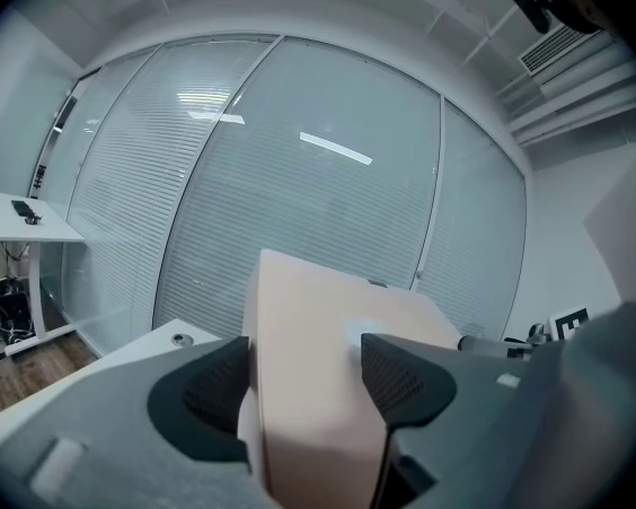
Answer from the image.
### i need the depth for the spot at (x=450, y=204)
76.2 cm.

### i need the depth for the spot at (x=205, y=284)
61.6 cm.

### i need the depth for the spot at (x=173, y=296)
59.2 cm.

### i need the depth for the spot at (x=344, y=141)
67.9 cm.

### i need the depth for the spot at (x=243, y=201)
63.0 cm.

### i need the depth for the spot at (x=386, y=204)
71.1 cm.

